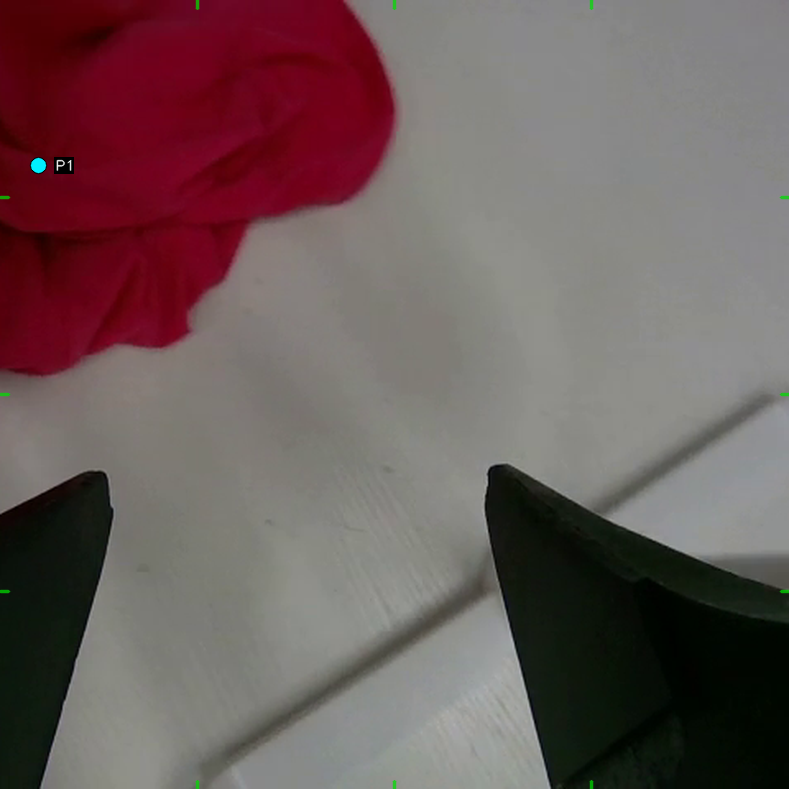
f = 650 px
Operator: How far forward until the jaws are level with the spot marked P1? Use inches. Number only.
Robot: 6.2
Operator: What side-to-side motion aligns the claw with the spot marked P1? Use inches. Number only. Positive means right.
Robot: -4.2
